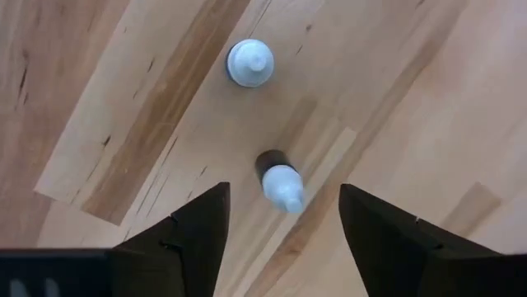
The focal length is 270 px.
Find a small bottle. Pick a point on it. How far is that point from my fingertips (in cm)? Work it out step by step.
Where the fingertips would meet: pixel (290, 198), depth: about 11.0 cm
Small bottle: pixel (281, 178), depth: about 11.8 cm
Forward = object depth - fingertip depth = 11.8 - 11.0 = 0.8 cm
Right of the fingertips: about -0.3 cm
Down from the fingertips: about -0.7 cm
Straight-line distance = sqrt(forward^2 + right^2 + down^2) = sqrt(0.8^2 + (-0.3)^2 + (-0.7)^2) = 1.1 cm
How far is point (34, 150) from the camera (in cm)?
12.6
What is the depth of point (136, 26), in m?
0.119
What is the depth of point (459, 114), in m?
0.163
